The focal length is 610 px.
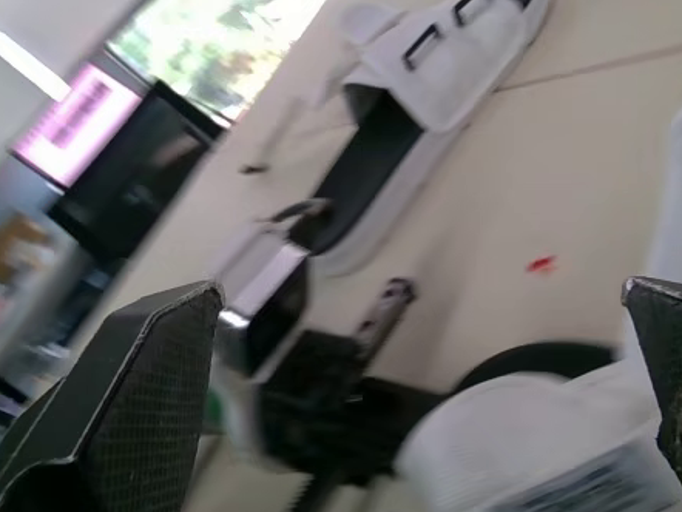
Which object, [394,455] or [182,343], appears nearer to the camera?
[182,343]

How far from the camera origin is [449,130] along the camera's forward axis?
0.40m

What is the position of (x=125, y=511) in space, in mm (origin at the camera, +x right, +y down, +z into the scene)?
(-23, 28, 67)

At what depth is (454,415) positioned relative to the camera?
203 mm

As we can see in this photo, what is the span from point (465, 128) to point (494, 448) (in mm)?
260

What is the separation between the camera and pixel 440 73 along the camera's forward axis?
389 millimetres

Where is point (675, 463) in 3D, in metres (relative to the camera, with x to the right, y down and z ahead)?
(0.048, 0.030, 0.084)

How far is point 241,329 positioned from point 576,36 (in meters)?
0.29

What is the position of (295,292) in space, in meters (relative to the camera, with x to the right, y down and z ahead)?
(-0.017, 0.014, 0.230)

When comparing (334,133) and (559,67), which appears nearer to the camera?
(559,67)

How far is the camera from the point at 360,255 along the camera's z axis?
388 millimetres

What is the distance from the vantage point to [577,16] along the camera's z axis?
380 mm

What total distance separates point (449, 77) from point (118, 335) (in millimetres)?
353

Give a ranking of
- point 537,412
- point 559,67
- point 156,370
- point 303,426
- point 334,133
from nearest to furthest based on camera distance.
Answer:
point 156,370 < point 537,412 < point 303,426 < point 559,67 < point 334,133

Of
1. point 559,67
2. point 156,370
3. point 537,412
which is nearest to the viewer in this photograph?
point 156,370

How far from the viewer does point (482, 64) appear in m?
0.39

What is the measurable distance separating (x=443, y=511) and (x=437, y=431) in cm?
3.0

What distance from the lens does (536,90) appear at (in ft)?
1.19

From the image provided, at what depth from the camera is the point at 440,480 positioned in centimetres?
18.9

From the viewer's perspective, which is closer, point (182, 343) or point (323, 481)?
point (182, 343)

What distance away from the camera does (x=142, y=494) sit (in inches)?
2.78

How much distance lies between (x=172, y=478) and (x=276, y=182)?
50.2 cm

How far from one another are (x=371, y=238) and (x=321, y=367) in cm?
15.8
